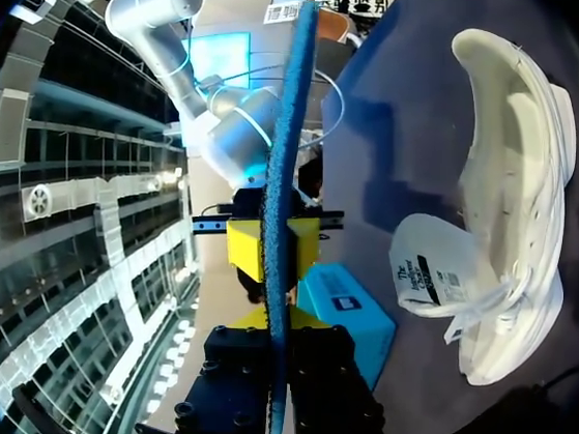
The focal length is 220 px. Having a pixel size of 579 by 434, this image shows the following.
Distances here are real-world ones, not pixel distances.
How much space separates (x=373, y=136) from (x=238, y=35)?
1673 millimetres

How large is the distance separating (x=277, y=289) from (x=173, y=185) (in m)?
7.24

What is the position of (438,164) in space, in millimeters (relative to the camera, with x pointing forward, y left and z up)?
(254, -213, 76)

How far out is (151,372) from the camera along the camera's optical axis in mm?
3568

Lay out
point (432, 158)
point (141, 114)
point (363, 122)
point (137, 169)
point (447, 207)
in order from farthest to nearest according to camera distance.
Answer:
point (137, 169) → point (141, 114) → point (363, 122) → point (432, 158) → point (447, 207)

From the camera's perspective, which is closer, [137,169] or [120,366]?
[120,366]

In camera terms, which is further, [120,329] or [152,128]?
[152,128]

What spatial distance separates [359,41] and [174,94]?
124.7cm

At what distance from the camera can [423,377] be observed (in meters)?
0.22

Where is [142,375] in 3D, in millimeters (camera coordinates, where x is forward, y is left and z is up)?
(3383, 3569, -3895)

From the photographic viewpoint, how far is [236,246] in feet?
0.38

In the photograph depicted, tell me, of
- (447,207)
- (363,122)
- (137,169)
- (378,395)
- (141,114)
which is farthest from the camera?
(137,169)

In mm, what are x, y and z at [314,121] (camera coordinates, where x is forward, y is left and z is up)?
(1932, -241, 902)

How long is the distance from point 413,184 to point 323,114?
0.70 metres

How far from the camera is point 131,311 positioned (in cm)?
374.7

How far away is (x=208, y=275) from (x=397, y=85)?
2.84 m

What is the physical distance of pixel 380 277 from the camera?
0.43 metres

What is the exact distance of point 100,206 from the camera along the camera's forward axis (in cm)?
311.9

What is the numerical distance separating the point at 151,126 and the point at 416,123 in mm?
6551

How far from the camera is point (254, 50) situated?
1648mm

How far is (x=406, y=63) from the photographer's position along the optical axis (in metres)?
0.28

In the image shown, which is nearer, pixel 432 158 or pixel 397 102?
pixel 432 158

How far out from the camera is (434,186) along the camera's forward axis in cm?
26.8
